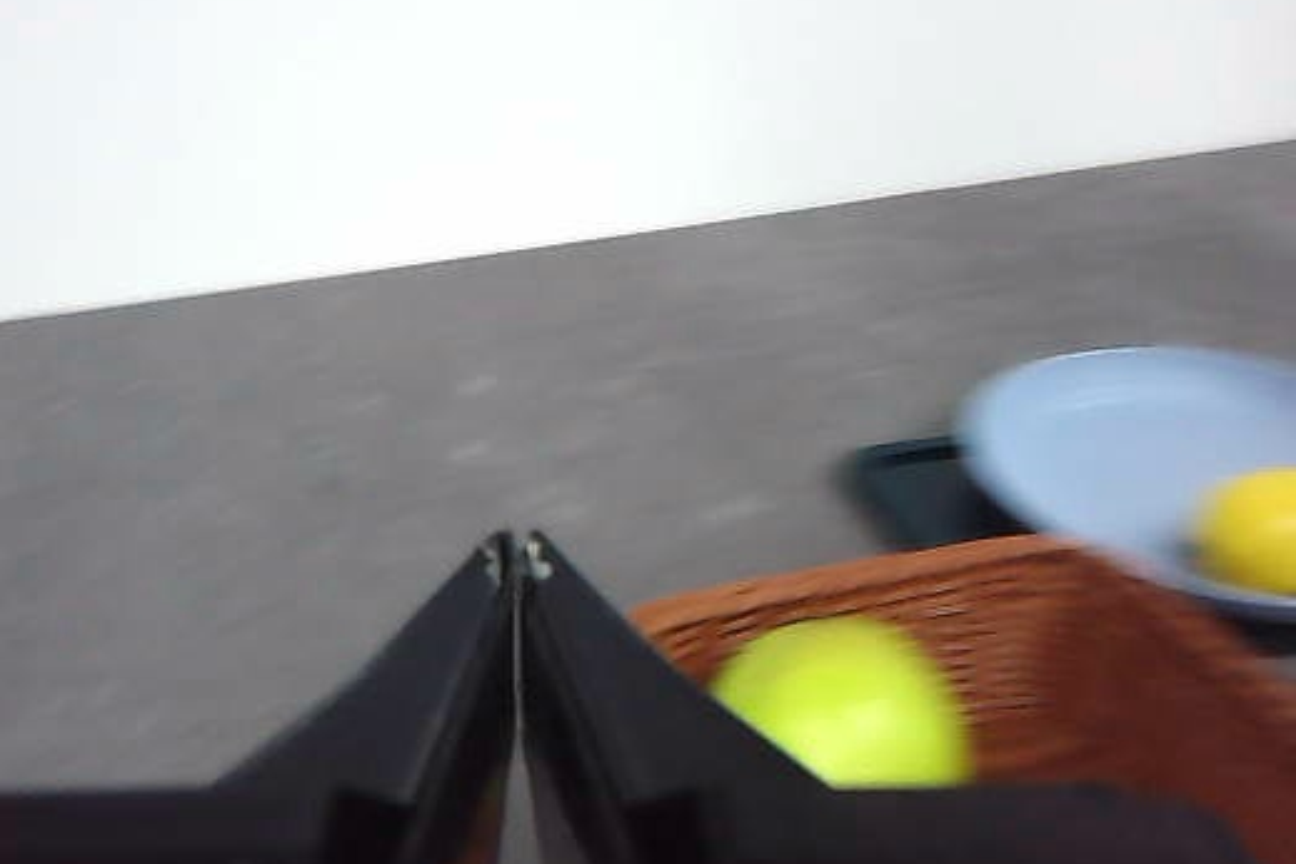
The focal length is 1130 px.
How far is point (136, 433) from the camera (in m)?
0.64
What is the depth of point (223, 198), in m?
0.78
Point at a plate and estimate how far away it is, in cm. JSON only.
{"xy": [1097, 440], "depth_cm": 56.6}
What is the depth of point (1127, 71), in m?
0.89
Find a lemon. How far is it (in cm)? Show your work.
Pixel: (1257, 525)
Edges: (1242, 475), (1242, 590)
Size in pixels = 590 − 475 = 115 px
Physical size ≈ 4.5 cm
Distance from the camera = focal length × physical size ÷ size in pixels = 1130 × 4.5 ÷ 115 = 44.2 cm
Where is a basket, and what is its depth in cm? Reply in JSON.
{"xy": [1020, 662], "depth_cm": 41.0}
